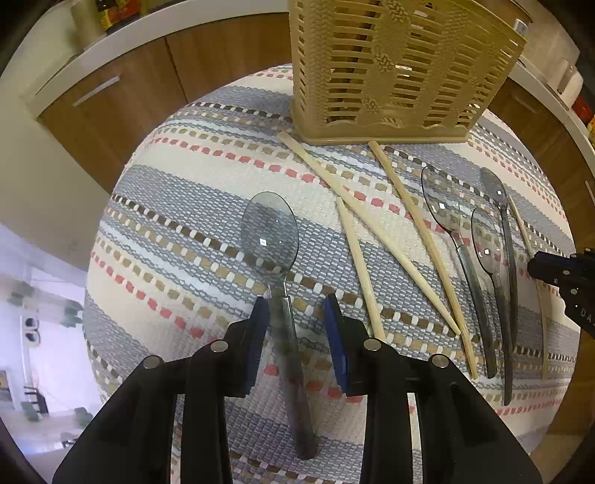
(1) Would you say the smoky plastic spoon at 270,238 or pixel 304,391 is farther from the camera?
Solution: smoky plastic spoon at 270,238
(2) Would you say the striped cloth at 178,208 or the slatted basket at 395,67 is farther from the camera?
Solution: striped cloth
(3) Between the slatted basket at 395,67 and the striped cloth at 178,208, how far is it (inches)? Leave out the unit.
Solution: 7.2
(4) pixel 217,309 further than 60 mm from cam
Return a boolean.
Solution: true
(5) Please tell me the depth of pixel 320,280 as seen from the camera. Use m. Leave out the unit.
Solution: 0.136
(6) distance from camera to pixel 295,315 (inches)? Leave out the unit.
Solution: 5.1
